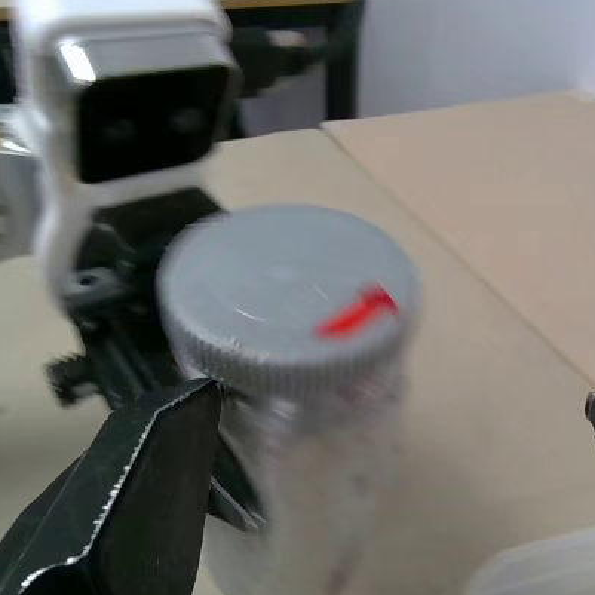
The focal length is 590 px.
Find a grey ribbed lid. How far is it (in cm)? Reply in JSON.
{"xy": [291, 298], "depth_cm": 10.6}
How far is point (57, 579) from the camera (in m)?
0.056
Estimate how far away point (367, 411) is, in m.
0.115
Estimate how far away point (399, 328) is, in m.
0.109
